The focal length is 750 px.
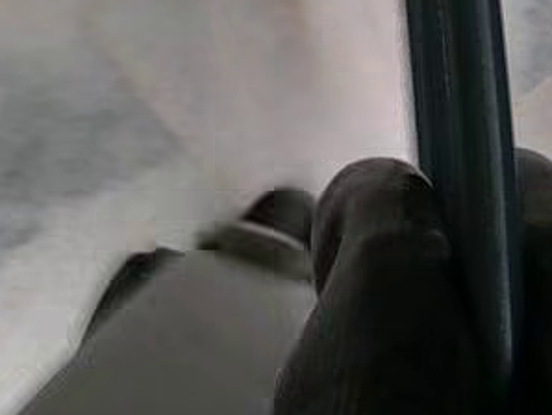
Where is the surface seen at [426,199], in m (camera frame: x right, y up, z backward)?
(0.016, 0.001, -0.078)

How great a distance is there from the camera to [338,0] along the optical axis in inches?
24.05

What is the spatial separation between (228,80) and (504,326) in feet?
1.86

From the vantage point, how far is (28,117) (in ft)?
2.04

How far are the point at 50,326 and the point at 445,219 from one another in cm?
60.8

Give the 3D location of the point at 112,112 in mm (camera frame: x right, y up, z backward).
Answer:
(-133, 79, -621)

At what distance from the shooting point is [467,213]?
0.07m

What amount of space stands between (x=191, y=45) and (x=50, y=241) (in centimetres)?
19.8

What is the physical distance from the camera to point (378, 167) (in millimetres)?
90

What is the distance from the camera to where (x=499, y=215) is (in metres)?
0.07

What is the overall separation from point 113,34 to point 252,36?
0.11 m

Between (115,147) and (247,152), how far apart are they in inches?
4.24

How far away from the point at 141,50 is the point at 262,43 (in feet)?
0.32

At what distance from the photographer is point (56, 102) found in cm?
62.1

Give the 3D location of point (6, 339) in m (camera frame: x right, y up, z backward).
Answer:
(-0.219, -0.107, -0.640)

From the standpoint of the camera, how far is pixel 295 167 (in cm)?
62.5

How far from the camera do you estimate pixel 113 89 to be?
61.9 centimetres

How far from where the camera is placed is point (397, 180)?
8.3 cm
